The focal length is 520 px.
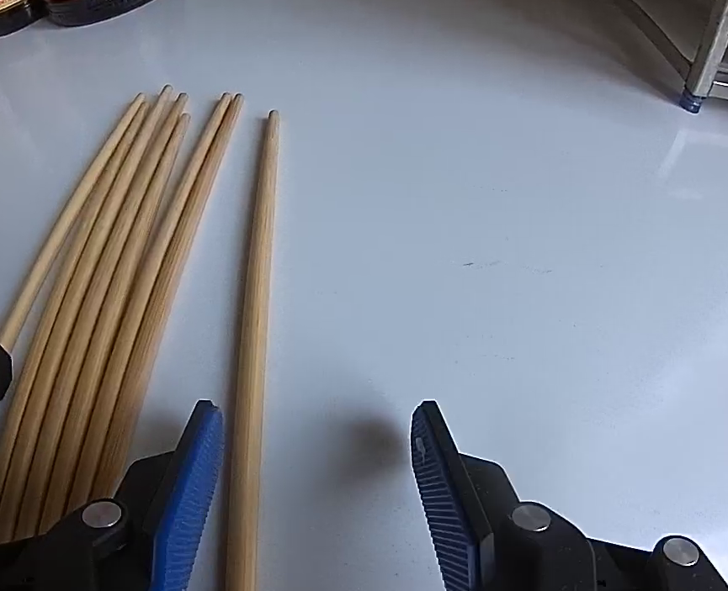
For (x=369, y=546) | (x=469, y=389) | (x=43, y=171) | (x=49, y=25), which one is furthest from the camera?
(x=49, y=25)

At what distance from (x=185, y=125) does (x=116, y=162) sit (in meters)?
0.033

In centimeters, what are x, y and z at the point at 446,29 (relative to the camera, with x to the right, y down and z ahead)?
(4.6, -14.1, 24.8)

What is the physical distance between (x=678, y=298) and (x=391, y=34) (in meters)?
0.187

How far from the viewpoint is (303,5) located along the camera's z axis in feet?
0.876

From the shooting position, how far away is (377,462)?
0.421 feet

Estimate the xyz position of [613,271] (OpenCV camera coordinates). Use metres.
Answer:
(0.085, -0.008, 0.161)

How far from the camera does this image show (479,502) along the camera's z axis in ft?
0.275

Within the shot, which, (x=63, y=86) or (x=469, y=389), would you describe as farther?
(x=63, y=86)

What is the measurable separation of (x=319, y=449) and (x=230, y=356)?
38 mm

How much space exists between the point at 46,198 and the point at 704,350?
0.253m

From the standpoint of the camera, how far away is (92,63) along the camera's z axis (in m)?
0.244

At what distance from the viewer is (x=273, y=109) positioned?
20.8 centimetres

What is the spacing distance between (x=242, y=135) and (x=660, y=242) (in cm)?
16.7

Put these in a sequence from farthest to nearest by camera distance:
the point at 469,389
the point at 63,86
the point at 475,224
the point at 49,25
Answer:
the point at 49,25
the point at 63,86
the point at 475,224
the point at 469,389

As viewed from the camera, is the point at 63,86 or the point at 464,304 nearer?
the point at 464,304

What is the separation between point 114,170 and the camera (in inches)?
7.31

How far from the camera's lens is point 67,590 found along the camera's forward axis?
5.6cm

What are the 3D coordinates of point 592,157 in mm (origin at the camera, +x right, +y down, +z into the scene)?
(94, -56, 192)

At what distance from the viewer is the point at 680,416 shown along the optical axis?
13.2 centimetres

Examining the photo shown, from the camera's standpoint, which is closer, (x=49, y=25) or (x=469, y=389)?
(x=469, y=389)

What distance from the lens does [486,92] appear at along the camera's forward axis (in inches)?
8.46

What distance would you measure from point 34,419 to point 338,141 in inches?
5.77
